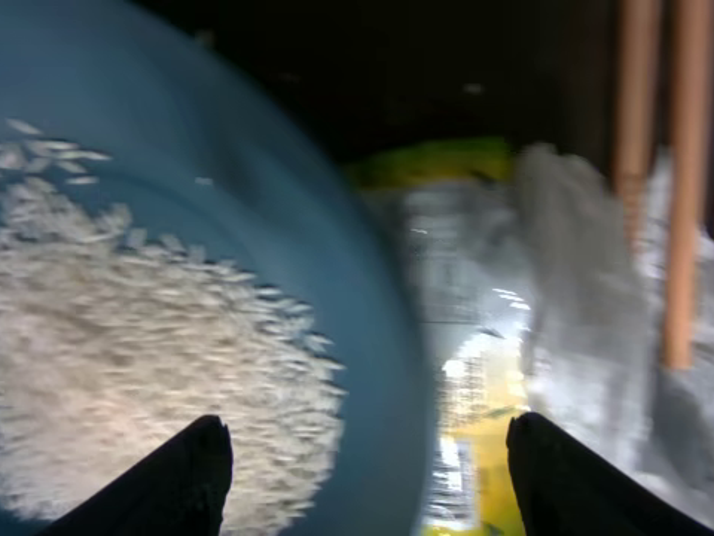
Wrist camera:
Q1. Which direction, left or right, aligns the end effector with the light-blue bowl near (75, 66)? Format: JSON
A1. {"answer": "left"}

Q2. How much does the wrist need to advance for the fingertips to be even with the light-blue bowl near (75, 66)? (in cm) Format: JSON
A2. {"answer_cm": 5.9}

